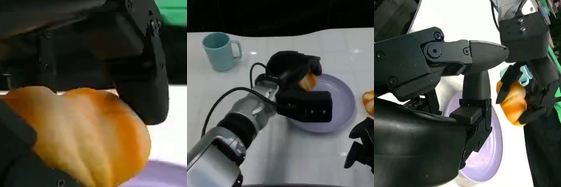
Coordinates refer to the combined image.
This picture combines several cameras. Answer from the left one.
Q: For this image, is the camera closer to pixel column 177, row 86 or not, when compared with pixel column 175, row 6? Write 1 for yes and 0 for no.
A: 1
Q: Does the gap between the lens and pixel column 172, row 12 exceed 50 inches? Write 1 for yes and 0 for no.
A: 0
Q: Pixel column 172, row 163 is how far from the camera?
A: 10.7 inches
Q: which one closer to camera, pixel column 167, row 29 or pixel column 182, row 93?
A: Pixel column 182, row 93
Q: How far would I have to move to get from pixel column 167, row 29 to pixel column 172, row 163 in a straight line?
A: 17.1 inches
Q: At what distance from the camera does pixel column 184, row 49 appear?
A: 26.4 inches
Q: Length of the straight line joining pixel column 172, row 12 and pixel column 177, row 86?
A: 8.1 inches
